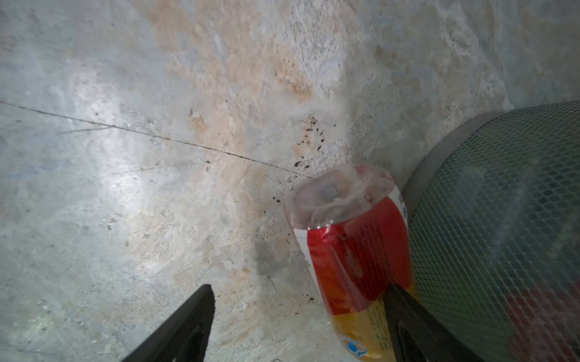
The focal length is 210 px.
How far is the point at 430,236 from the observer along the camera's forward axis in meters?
0.128

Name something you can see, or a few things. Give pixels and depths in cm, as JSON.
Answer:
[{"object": "red-orange labelled bottle", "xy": [352, 252], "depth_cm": 8.6}]

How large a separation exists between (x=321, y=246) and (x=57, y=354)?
0.169 m

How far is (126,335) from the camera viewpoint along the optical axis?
13.1 centimetres

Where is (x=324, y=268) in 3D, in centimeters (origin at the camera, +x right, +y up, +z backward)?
(1.5, -3.6, -9.0)

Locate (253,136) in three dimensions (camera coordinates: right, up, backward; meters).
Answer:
(-0.022, 0.025, -0.124)

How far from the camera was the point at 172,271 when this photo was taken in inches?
5.10

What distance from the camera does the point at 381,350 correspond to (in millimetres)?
103

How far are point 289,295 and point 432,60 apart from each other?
7.33 inches

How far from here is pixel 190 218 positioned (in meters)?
0.126

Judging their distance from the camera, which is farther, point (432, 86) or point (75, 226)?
point (432, 86)

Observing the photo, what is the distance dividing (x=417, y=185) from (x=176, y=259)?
167 mm

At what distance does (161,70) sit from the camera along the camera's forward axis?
0.353ft

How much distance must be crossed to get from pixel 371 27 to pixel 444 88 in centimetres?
7.0

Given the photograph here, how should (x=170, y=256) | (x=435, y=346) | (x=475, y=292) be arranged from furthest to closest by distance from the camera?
(x=170, y=256), (x=475, y=292), (x=435, y=346)

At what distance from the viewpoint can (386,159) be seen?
0.485 ft

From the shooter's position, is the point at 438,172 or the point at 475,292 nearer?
the point at 475,292

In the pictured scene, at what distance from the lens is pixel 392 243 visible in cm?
9.1
